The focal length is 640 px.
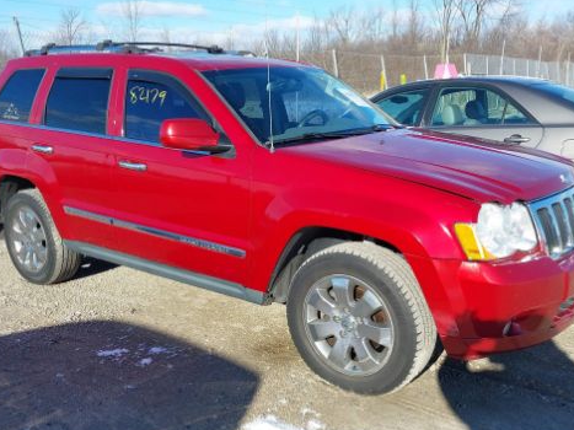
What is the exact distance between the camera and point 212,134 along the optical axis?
12.2 ft

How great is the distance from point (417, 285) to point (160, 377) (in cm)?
159

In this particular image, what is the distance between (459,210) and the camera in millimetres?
3040

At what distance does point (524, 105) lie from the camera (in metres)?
5.96

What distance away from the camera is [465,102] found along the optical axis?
639 cm

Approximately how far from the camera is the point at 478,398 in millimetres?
3460

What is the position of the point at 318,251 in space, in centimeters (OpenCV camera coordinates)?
(18, 21, 361)

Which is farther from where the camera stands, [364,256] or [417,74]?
[417,74]

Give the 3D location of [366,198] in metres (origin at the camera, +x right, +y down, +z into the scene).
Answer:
(0.40, -0.08, 3.25)

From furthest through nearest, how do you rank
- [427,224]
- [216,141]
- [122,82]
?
[122,82] > [216,141] > [427,224]

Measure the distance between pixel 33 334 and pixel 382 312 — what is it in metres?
2.48

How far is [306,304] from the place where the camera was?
3567 mm

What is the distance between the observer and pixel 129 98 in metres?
4.40

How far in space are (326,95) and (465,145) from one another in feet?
3.56

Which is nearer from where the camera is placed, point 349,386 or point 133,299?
point 349,386

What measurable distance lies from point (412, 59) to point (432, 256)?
1050 inches

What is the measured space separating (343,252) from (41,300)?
2.81m

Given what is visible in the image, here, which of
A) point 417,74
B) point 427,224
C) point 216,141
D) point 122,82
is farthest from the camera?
point 417,74

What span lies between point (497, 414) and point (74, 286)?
3517 mm

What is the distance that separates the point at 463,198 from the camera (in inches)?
121

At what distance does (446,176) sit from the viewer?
327 centimetres

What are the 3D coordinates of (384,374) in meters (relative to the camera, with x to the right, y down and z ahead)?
(0.51, 0.83, 3.34)

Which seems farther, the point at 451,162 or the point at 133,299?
the point at 133,299
